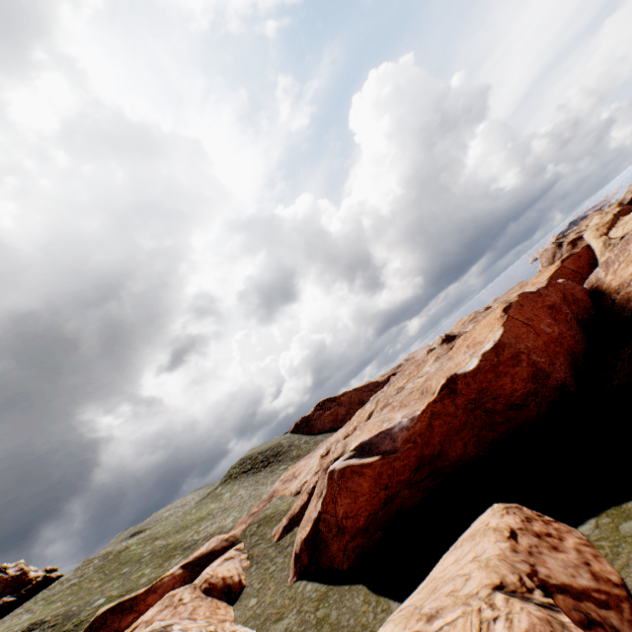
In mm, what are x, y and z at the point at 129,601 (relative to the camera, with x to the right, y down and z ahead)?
(-15113, 23211, 25656)

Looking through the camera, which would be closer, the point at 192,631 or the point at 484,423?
the point at 192,631

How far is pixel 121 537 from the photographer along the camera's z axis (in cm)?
7406

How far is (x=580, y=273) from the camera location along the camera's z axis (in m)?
47.8

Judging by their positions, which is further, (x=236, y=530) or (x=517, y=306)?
(x=236, y=530)

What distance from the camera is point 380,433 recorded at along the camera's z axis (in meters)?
23.3

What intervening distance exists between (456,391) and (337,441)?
16431 millimetres

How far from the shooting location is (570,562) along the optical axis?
12109 millimetres

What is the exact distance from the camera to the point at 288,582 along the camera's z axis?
21906 millimetres

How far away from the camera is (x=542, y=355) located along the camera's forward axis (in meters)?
25.3

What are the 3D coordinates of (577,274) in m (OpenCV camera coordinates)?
(39.42, -6.33, 47.69)

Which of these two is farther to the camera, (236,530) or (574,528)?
(236,530)

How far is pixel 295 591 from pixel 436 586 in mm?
12415

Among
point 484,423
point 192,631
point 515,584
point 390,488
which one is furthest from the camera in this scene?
point 484,423

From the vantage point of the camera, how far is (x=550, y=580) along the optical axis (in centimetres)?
1102

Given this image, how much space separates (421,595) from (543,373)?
19.3 m

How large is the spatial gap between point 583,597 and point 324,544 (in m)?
15.5

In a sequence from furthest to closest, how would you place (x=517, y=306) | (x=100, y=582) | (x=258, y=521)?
(x=100, y=582), (x=258, y=521), (x=517, y=306)

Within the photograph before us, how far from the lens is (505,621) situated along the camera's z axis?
8914 millimetres

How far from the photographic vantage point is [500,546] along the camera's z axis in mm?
12641

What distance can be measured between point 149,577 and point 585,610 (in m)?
39.6

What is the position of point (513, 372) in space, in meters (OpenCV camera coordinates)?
(14.97, 4.32, 24.02)

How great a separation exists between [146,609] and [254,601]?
10579mm
